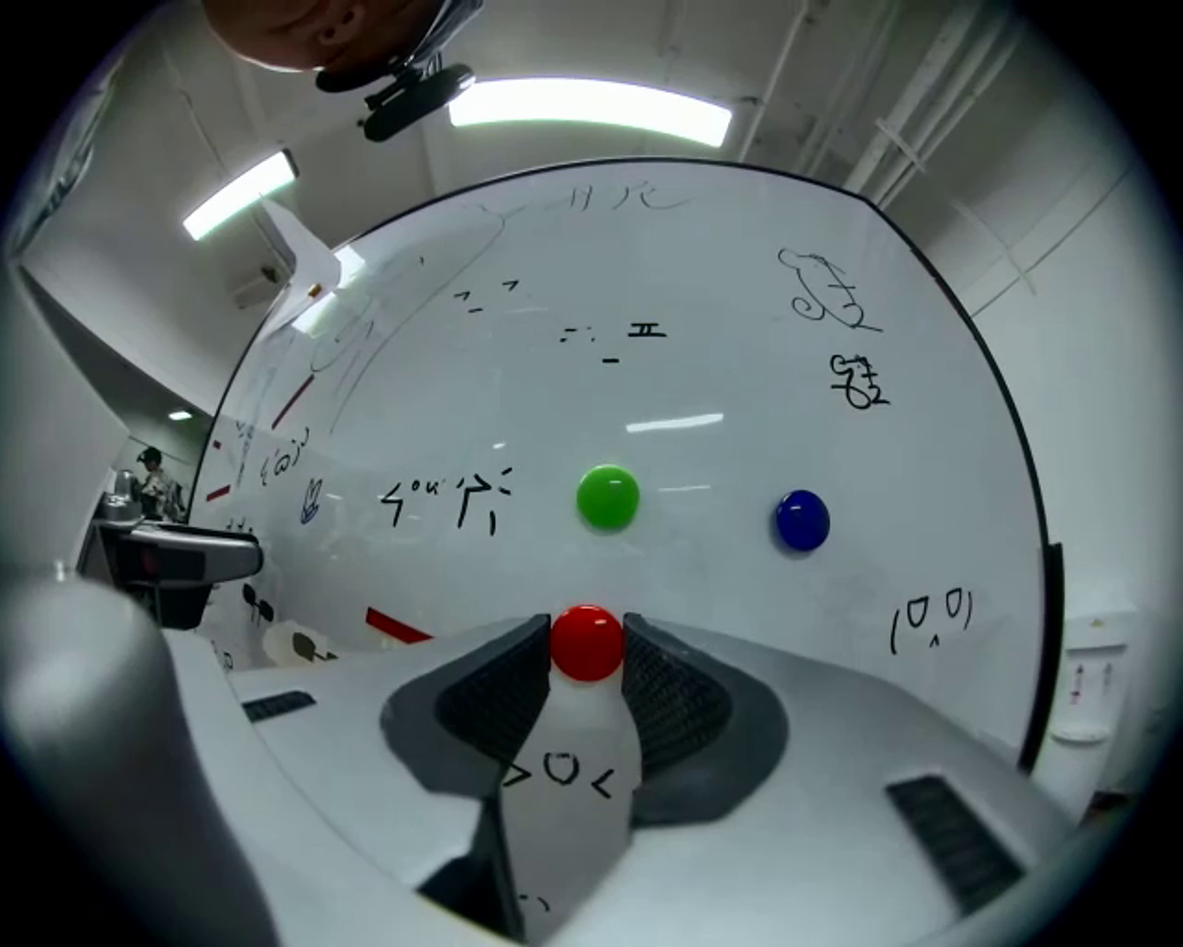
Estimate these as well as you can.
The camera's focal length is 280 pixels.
measured depth of the green magnet at pixel (610, 494) - 12.9 centimeters.
gripper opening for the green magnet at pixel (610, 494) - 2.8 centimeters.
camera depth of the red magnet at pixel (585, 637) - 10.4 centimeters.
